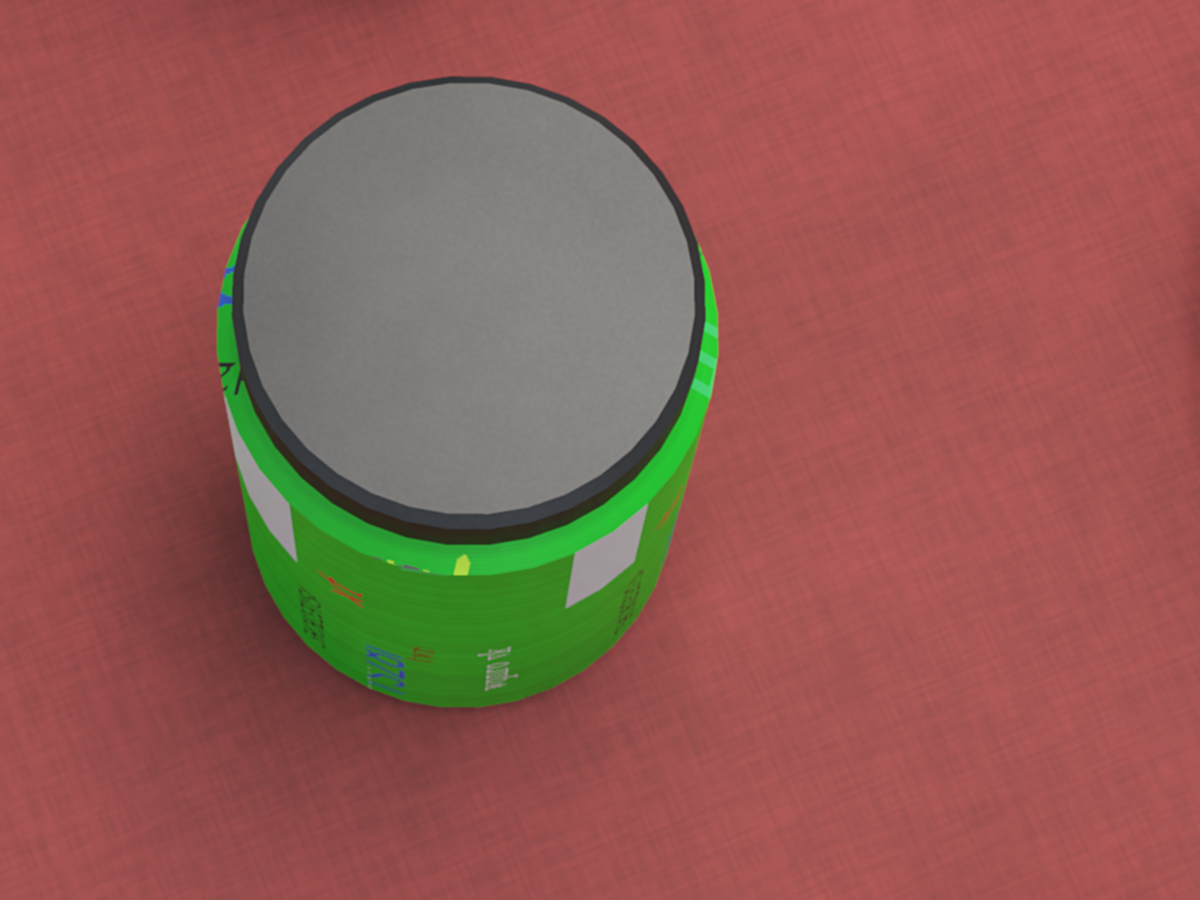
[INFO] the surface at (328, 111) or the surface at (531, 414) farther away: The surface at (328, 111)
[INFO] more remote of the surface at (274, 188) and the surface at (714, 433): The surface at (714, 433)
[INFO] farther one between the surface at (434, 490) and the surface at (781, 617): The surface at (781, 617)
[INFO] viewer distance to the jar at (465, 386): 598 millimetres
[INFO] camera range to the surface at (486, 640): 661 millimetres
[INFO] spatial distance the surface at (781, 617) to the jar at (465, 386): 153 millimetres
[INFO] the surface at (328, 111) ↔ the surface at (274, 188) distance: 153 millimetres
